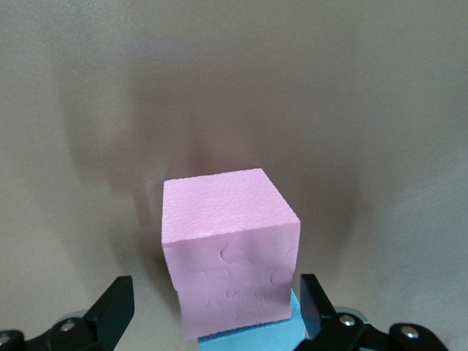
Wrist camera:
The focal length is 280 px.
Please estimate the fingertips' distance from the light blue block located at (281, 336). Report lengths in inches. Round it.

2in

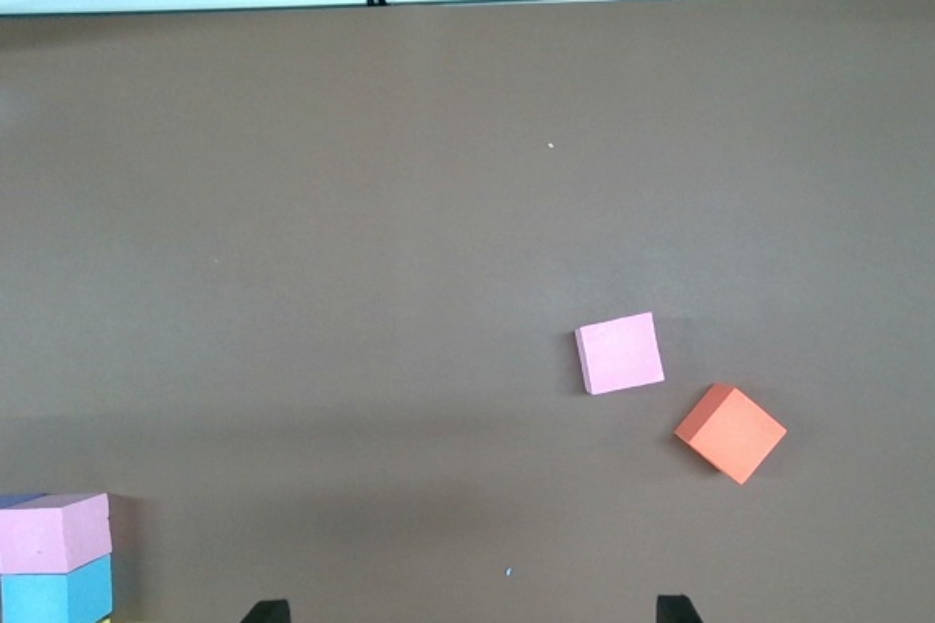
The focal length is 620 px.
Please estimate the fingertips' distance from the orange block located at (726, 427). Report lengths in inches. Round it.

16in

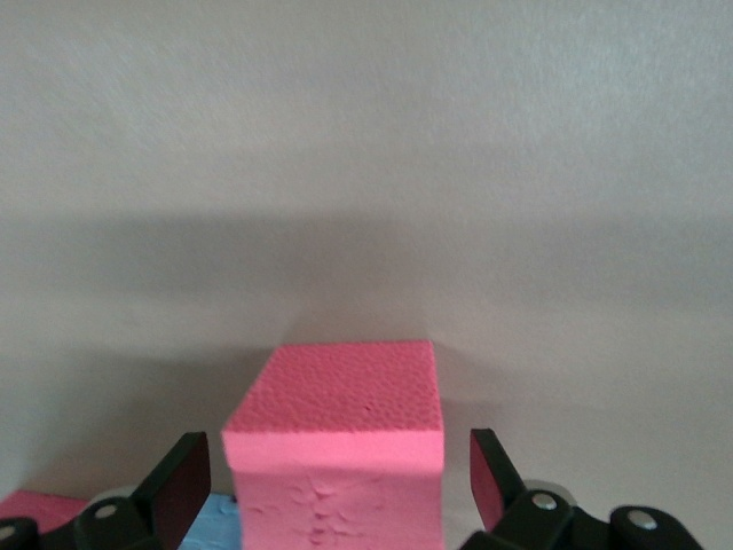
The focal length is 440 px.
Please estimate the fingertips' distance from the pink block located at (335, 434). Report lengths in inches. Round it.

2in

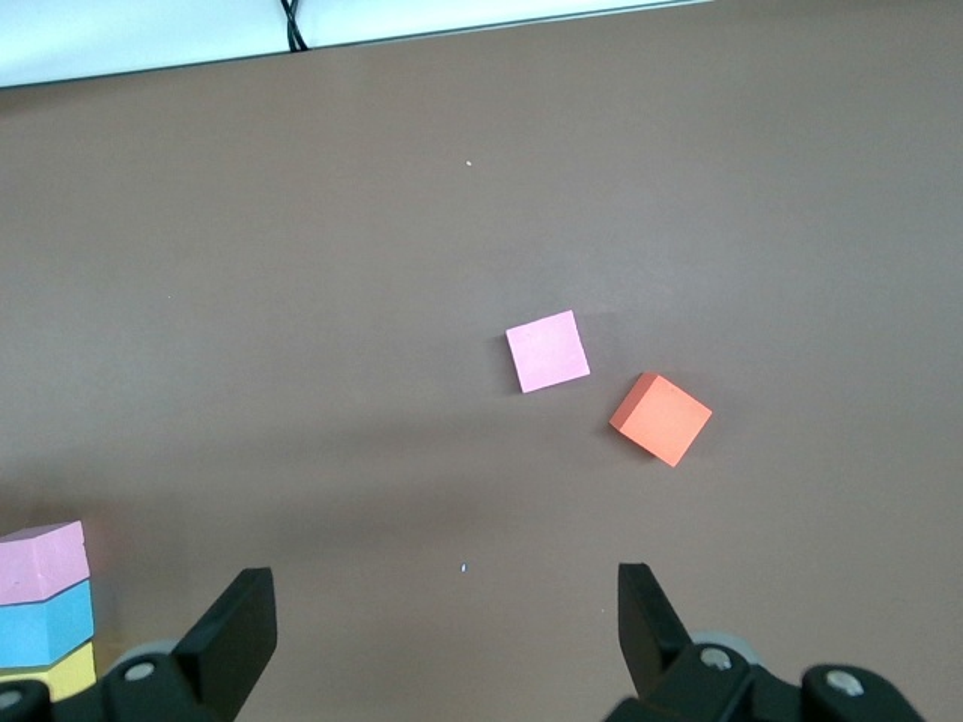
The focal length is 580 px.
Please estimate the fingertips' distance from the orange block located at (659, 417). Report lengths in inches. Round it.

16in

